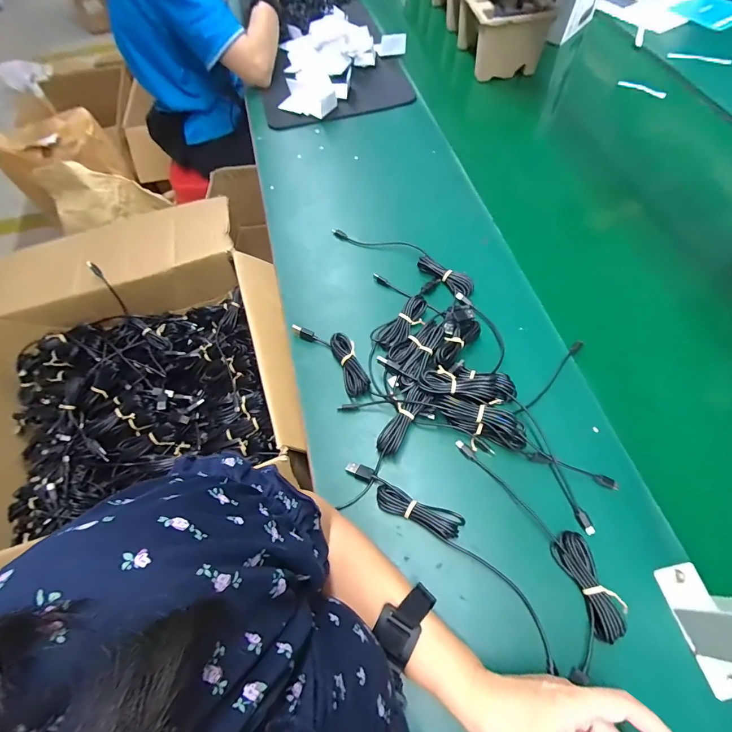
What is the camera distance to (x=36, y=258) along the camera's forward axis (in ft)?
2.352

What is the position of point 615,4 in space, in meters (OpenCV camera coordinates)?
(0.579, -0.839, 0.913)

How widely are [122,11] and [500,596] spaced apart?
1159 millimetres

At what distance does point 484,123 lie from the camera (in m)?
0.903

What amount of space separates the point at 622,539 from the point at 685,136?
1.041 meters

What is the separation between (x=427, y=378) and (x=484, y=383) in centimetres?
6.6

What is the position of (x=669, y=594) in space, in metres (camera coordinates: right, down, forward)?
(0.288, 0.217, 0.375)

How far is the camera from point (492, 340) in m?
0.519

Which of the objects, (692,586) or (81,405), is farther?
(81,405)

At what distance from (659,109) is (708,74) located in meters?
0.107

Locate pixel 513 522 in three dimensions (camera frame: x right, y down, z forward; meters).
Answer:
(0.154, 0.163, 0.411)

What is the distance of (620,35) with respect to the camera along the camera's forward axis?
0.870 meters

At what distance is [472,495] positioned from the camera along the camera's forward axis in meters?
0.429

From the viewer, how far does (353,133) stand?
74.2 cm

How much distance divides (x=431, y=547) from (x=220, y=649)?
287 mm

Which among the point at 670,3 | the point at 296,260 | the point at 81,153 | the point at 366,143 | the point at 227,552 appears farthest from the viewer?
the point at 81,153

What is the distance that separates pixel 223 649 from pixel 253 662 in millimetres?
15

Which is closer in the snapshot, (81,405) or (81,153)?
(81,405)

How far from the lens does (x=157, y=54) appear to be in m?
0.830

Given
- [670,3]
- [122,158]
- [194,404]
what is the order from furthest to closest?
[122,158], [670,3], [194,404]

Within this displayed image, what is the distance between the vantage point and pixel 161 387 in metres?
0.650

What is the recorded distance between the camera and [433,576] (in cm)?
39.3

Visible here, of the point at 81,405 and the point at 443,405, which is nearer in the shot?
the point at 443,405
